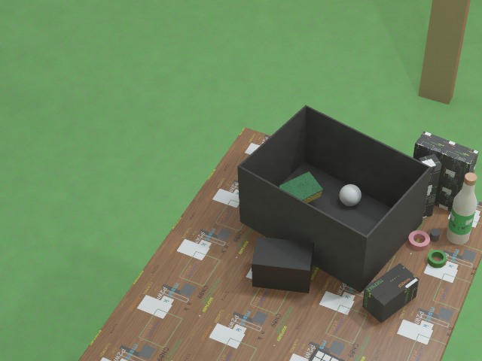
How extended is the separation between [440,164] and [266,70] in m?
2.092

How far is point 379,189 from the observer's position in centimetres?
248.0

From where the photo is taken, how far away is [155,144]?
398.4 centimetres

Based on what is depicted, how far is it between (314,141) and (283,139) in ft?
0.414

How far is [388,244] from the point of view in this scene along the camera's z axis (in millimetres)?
2304

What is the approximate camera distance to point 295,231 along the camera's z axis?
2325 millimetres

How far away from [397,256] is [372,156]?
0.277 metres

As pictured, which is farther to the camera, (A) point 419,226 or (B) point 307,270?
(A) point 419,226

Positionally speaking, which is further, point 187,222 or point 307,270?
point 187,222

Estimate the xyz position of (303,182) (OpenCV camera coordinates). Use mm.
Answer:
(173, 5, 2457)

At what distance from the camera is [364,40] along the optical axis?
4456 millimetres

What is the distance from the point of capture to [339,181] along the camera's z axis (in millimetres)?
2570

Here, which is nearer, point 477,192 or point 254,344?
point 254,344

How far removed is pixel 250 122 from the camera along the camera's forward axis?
4068mm

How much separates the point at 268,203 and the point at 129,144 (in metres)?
1.772

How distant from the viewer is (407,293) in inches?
87.87

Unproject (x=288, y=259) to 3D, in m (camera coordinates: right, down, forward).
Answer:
(0.121, 0.201, 2.259)
